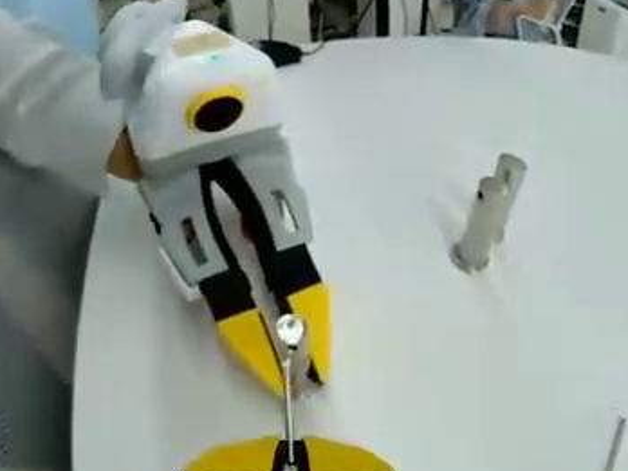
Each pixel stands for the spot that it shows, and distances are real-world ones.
Straight-line distance, the spot at pixel (x=112, y=206) to the spot at pixel (x=302, y=350): 23 cm.
The spot at pixel (x=35, y=405) lies at roughly 18 cm from the camera.
Seen from the camera, the spot at pixel (x=396, y=224) lies at a depth of 27 cm.
